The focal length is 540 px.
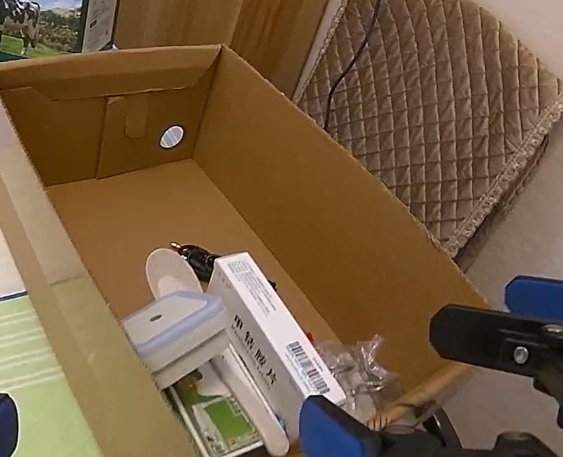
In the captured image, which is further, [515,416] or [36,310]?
[515,416]

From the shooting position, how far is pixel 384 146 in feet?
2.835

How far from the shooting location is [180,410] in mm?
301

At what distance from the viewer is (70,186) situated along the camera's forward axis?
44.9 centimetres

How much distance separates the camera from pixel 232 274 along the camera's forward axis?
343 mm

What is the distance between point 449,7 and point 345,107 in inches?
10.07

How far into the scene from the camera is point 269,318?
12.83 inches

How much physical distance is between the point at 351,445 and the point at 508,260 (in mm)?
783

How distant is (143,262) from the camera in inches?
16.37

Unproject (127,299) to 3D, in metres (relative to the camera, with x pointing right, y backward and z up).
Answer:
(-0.113, -0.384, -0.052)

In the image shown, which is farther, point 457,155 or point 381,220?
point 457,155

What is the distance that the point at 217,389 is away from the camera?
1.049 feet

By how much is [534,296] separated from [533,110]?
21.04 inches

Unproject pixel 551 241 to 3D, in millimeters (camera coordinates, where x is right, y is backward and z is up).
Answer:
(414, -749, -11)

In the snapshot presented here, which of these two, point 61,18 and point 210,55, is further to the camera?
point 61,18

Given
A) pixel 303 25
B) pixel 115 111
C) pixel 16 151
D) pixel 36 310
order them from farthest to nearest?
pixel 303 25, pixel 115 111, pixel 36 310, pixel 16 151

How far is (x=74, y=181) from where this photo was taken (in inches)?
17.87

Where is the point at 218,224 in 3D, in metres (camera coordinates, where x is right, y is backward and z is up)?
(-0.056, -0.479, 0.004)

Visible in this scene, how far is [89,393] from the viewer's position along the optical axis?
0.279m

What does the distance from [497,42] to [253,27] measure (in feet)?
1.402

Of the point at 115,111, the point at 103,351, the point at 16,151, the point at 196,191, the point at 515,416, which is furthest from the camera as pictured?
the point at 515,416

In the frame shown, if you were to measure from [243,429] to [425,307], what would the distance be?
14.5 cm

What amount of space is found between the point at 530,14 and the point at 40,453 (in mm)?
802
